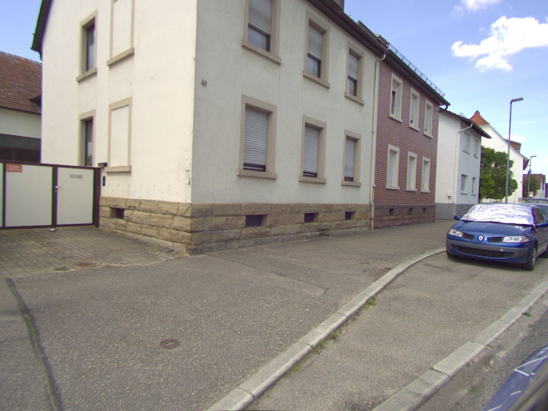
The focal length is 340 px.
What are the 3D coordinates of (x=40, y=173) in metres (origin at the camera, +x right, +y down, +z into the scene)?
(-6.08, -0.80, 8.47)

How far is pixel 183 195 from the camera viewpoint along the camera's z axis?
714 centimetres

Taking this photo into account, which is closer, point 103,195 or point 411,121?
point 103,195

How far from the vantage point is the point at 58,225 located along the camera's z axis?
8873 mm

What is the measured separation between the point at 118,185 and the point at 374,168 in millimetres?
9534

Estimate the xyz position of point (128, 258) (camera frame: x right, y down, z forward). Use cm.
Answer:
(-287, 100, 652)

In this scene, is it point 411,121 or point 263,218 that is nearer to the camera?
point 263,218

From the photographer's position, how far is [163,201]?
7516mm

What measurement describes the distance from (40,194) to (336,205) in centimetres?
874

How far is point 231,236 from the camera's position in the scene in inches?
308

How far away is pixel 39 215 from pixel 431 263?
9.74 meters

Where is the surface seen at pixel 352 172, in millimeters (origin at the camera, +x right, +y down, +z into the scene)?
(2865, -1168, 12762)

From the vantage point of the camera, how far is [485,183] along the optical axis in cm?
3109

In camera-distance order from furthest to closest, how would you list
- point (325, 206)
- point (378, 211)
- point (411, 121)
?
point (411, 121) → point (378, 211) → point (325, 206)

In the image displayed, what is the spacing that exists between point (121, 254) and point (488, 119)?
62.6 m

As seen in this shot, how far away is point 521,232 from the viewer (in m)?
7.77

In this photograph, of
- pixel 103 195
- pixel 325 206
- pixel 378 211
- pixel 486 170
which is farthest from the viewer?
pixel 486 170

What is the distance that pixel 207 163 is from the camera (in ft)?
23.8

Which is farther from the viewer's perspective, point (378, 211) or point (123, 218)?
point (378, 211)

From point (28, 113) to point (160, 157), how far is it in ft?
65.6

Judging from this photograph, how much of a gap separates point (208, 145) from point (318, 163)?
4580mm

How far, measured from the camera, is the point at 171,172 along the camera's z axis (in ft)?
24.4

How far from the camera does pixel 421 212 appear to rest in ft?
60.6
